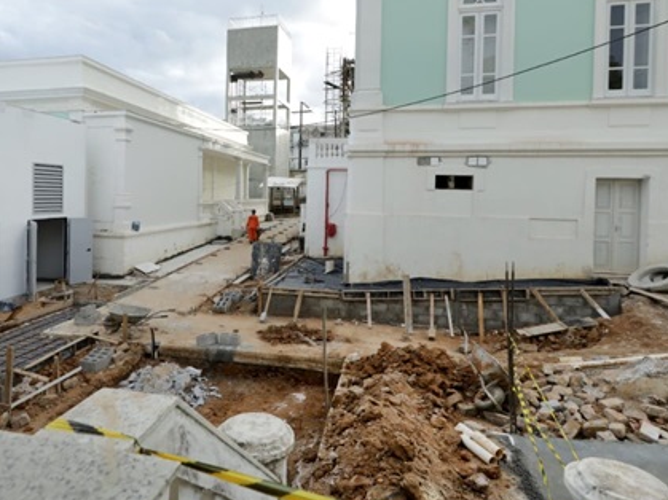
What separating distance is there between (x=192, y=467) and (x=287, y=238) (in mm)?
21083

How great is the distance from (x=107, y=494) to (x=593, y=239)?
11.8 metres

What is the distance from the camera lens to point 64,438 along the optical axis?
5.93ft

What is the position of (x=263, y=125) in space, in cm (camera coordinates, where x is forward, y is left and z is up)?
(3627, 514, 900)

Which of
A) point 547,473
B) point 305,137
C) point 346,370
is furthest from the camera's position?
point 305,137

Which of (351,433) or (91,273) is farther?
(91,273)

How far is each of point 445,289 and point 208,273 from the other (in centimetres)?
759

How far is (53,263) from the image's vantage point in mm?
13194

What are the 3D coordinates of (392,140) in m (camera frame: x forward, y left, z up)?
(11.64, -1.28, 2.45)

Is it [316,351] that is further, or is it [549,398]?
[316,351]

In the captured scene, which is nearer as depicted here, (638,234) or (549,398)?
(549,398)

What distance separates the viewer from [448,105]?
37.6 feet

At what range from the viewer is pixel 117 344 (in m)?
8.73

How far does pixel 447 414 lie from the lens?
248 inches

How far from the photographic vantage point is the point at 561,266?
11478 mm

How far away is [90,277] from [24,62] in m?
8.78

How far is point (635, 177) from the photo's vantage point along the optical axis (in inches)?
445

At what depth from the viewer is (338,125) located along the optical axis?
3592cm

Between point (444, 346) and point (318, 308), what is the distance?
2830mm

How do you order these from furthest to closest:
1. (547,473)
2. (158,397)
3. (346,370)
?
(346,370) > (547,473) > (158,397)

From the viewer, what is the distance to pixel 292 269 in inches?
557

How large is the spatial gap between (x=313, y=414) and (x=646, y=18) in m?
10.5

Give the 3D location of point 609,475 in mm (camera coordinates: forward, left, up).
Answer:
(3512, -1757, -1455)
